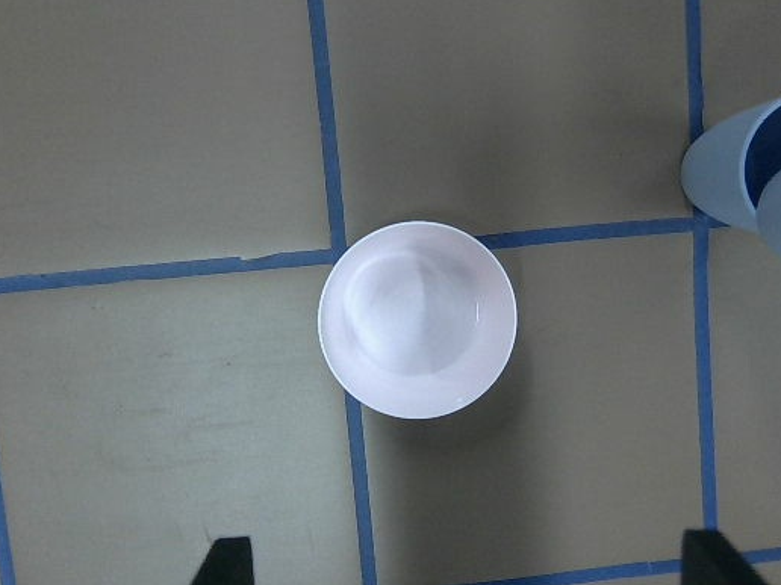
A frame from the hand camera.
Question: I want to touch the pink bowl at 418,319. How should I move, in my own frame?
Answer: Left 0.8 centimeters, then up 0.8 centimeters, then forward 30.5 centimeters

